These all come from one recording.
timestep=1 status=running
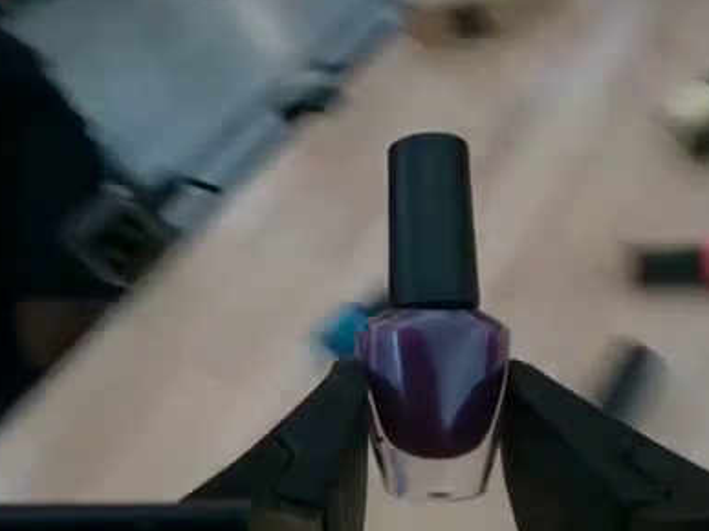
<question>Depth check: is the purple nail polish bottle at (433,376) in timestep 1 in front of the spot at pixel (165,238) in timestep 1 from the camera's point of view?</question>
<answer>Yes.</answer>
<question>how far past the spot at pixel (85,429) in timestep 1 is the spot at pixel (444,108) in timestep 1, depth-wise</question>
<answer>Roughly 0.105 m.</answer>
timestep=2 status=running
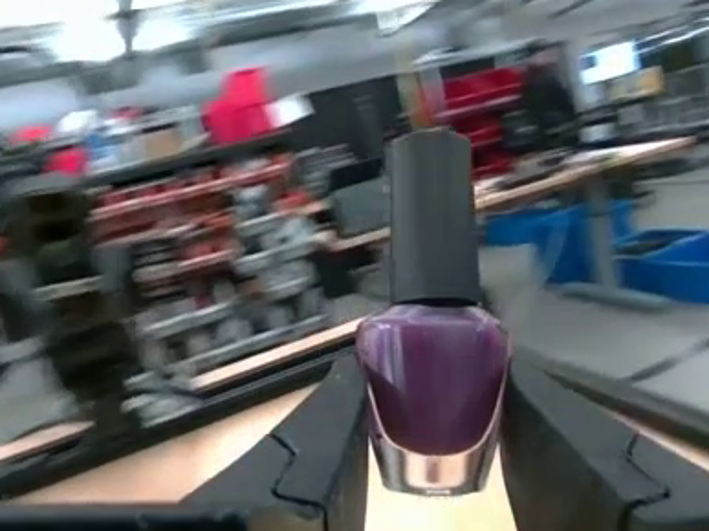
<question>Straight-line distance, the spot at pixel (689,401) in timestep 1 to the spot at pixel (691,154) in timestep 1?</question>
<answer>It comes to 0.153 m.</answer>
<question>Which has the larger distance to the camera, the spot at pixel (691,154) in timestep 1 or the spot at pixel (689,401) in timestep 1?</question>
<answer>It's the spot at pixel (691,154) in timestep 1.</answer>
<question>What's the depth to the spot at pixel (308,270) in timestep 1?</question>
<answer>That's 0.360 m.</answer>
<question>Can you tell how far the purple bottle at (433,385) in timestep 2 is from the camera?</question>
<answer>It's about 0.093 m away.</answer>
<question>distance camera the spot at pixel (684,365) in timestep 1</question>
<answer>Its depth is about 0.229 m.</answer>
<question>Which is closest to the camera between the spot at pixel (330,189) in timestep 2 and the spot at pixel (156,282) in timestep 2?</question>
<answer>I'd say the spot at pixel (156,282) in timestep 2.</answer>
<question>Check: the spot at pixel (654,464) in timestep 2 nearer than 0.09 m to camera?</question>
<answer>Yes.</answer>
